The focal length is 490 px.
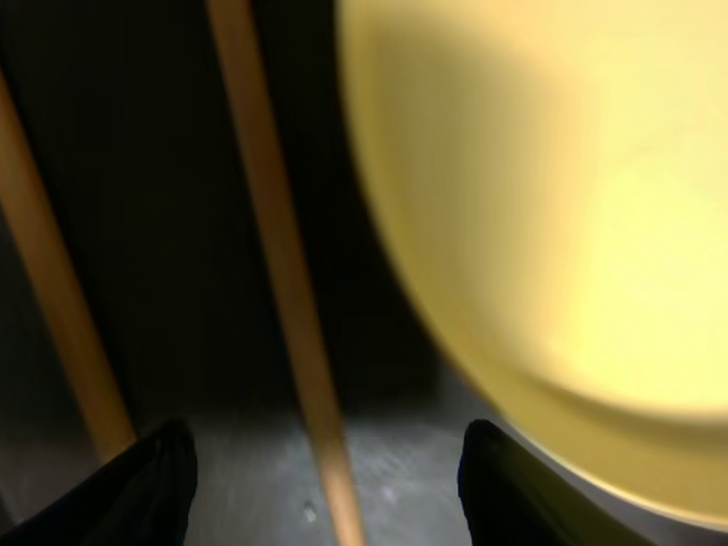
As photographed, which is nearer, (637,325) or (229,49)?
(229,49)

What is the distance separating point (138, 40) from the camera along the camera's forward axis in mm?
89

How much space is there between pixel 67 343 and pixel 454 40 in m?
0.10

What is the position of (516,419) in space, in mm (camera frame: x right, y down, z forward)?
(29, 28, 97)

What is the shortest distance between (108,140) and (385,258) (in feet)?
0.19

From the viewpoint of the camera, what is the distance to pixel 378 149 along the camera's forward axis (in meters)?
0.10

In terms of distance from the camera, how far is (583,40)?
10.0 centimetres

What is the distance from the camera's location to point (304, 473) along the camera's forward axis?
0.11 m

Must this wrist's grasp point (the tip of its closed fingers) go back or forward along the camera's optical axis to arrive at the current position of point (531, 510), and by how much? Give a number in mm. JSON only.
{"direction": "back", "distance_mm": 29}

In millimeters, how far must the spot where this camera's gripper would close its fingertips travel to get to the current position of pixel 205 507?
33

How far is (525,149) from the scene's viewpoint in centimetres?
10.2

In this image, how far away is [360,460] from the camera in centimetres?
10.9

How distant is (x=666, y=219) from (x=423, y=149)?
2.13 inches

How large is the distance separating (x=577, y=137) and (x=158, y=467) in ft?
0.33

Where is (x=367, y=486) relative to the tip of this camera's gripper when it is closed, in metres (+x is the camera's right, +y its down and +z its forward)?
(0.010, 0.014, 0.015)

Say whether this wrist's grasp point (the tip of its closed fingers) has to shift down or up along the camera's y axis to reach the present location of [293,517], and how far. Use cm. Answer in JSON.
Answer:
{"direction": "down", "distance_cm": 2.1}

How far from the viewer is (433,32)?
0.310 ft

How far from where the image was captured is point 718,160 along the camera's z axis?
0.11 meters

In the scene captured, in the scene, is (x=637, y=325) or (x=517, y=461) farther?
(x=637, y=325)

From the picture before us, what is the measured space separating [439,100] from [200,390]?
76 millimetres

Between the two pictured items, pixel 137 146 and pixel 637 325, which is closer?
pixel 137 146

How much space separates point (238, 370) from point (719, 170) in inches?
4.28

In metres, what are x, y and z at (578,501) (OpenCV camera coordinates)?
(0.028, 0.030, 0.066)

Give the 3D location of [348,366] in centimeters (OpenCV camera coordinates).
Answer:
(-0.4, 2.0, 10.4)

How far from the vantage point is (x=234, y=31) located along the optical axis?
89mm
